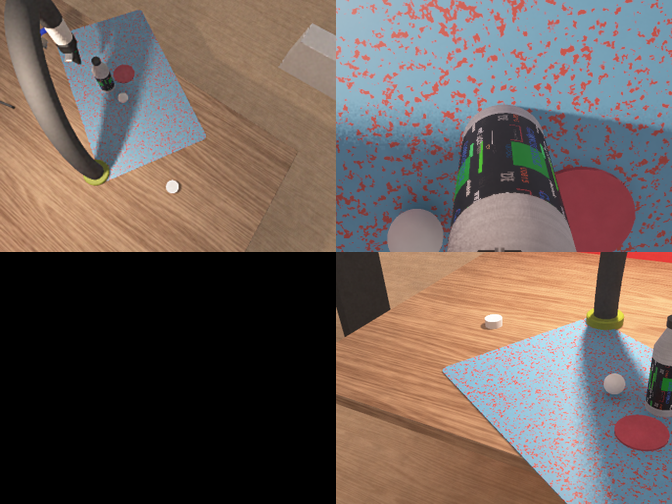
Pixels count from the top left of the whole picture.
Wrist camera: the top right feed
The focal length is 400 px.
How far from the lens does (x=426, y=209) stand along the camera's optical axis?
0.31 meters

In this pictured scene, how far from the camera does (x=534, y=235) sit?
0.527 feet

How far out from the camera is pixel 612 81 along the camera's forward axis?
272mm

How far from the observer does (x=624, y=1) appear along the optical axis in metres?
0.25

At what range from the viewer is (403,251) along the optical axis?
27.7cm

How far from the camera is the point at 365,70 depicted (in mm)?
264

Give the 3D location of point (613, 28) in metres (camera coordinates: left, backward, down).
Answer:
(-0.070, -0.257, -0.063)

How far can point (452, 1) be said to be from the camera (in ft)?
0.81

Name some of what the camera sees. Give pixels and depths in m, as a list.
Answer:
- coaster [596, 211]: 0.311 m
- bottle [510, 202]: 0.174 m
- ball [414, 238]: 0.277 m

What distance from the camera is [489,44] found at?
259 mm
